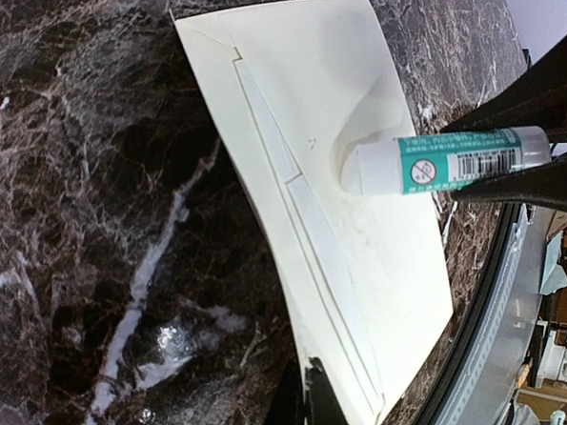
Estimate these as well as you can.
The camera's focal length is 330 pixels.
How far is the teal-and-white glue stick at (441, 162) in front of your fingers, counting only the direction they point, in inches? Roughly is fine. 2
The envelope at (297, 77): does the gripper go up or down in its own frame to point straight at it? up
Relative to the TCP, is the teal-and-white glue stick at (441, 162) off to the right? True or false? True.
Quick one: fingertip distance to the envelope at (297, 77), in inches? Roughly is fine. 4
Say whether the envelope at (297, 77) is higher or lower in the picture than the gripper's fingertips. Higher.
